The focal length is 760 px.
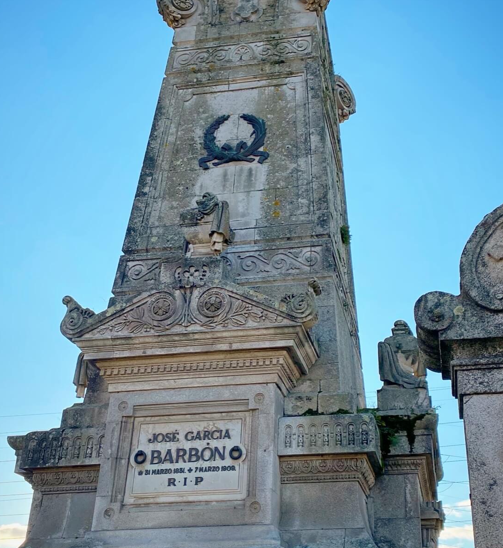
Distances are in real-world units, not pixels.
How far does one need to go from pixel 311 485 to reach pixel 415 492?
62.6 inches

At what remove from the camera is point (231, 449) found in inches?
330

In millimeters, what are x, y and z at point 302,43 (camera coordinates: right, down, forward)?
(864, -3871, 12723)

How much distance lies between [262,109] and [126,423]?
572 centimetres

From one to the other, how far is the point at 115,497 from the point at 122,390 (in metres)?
1.22

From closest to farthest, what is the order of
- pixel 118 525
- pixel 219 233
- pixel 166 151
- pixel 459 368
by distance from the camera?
pixel 459 368
pixel 118 525
pixel 219 233
pixel 166 151

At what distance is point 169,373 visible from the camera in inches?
349

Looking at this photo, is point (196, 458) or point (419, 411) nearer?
point (196, 458)

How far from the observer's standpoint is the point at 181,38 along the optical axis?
13.4m

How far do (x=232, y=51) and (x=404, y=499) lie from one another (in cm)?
784

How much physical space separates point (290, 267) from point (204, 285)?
1.75 metres

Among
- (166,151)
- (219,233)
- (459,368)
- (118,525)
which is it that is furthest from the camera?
(166,151)

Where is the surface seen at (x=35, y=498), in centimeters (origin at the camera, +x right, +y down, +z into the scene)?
(-270, 280, 947)

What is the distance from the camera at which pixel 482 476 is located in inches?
183

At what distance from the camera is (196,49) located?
43.3 feet

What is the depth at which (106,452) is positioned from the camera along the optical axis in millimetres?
8617

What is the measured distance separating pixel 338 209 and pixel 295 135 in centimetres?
151

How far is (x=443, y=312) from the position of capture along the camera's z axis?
16.6ft

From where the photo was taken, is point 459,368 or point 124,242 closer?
point 459,368

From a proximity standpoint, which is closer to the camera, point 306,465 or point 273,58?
point 306,465

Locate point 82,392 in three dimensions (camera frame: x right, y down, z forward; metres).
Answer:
(-2.27, 1.59, 10.16)

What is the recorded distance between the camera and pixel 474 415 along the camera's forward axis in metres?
4.82

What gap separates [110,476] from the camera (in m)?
8.47
